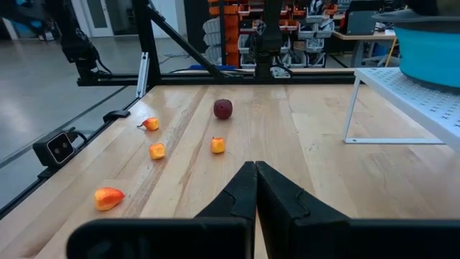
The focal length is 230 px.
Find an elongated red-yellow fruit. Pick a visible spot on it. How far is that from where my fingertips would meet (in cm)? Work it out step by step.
Where the fingertips would meet: at (253, 169), depth ≈ 10.9 cm
Elongated red-yellow fruit: at (109, 195), depth ≈ 31.0 cm
Forward = object depth − fingertip depth = 31.0 − 10.9 = 20.1 cm
Right of the fingertips ≈ -17.5 cm
Down from the fingertips ≈ 6.9 cm
Straight-line distance = √(forward² + right² + down²) = √(20.1² + (-17.5)² + 6.9²) = 27.5 cm
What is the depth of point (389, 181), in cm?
34.1
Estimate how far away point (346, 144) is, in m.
0.431
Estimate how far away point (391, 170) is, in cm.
36.1
